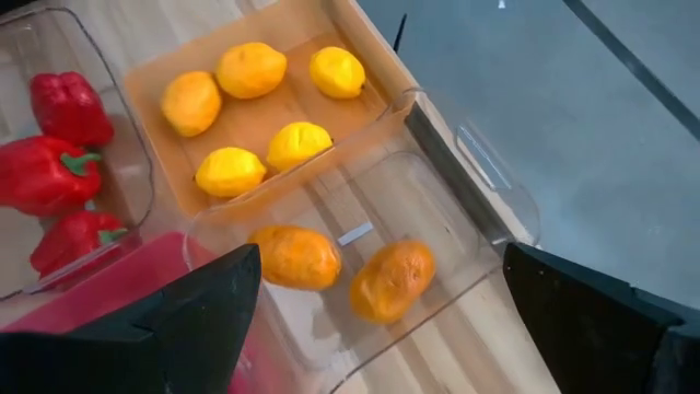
Operator: State whether the red pepper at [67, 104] appears to the right or left of the fingertips in the image.
a) right
b) left
Robot: b) left
Operator: Quick check: is the hand left or right of the bumpy yellow lemon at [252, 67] in the frame?
a) left
b) right
Robot: b) right
Operator: If the gripper moves 6 inches forward, will its fingertips overshoot the red pepper?
a) No
b) Yes
Robot: a) No
Operator: Does the gripper overshoot the bumpy yellow lemon with its fingertips when it advances 22 inches in its pointing direction?
a) Yes
b) No
Robot: a) Yes
